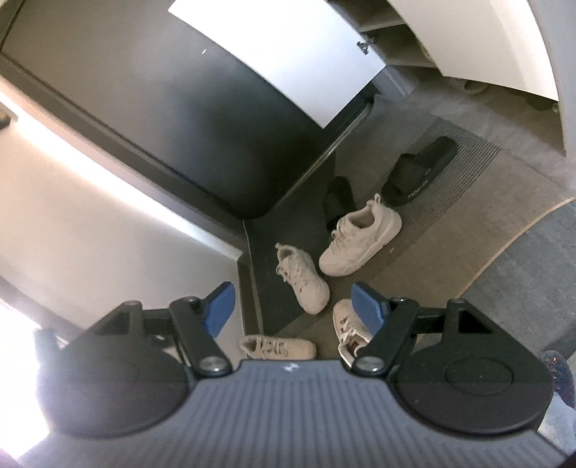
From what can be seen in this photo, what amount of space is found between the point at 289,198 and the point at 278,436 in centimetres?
129.1

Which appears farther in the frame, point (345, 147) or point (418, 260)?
point (345, 147)

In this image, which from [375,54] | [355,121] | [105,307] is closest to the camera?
[105,307]

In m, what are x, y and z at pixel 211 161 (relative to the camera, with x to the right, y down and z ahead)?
(-0.389, -0.310, 1.214)

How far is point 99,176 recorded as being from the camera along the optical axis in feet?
2.999

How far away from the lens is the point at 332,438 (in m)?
0.037

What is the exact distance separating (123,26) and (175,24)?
26.3cm

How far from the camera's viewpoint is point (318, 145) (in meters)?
1.262

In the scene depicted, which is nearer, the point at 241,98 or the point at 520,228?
the point at 520,228

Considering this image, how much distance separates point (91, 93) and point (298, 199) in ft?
3.816

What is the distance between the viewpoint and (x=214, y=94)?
3.442ft

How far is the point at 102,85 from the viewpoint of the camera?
88.6 cm

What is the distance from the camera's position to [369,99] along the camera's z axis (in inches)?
45.18

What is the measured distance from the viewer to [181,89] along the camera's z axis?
100.5 cm

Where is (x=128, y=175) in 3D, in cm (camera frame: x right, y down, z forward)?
(-68.9, -21.4, 95.6)

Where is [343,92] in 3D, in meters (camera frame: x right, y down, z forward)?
(0.198, -0.529, 0.953)

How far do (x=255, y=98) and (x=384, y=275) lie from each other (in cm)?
90.9

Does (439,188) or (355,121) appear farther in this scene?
(355,121)

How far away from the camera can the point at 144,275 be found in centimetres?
79.9

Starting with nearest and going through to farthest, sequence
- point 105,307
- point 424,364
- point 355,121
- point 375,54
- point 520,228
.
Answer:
point 424,364 < point 520,228 < point 105,307 < point 375,54 < point 355,121

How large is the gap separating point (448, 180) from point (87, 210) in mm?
1204

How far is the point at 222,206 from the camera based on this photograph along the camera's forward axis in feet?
4.323

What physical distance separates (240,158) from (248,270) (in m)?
0.538
